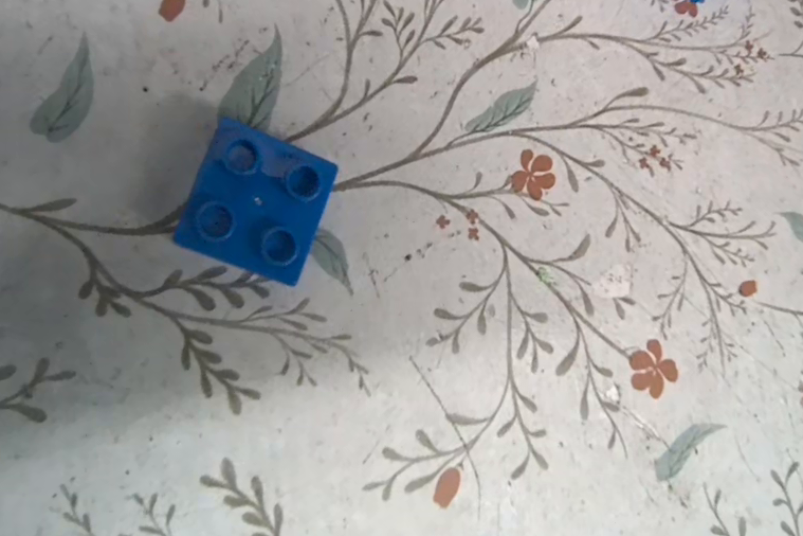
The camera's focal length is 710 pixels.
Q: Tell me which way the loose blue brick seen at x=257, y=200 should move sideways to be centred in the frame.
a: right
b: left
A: a
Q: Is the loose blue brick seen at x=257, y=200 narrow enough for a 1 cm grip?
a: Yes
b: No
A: b
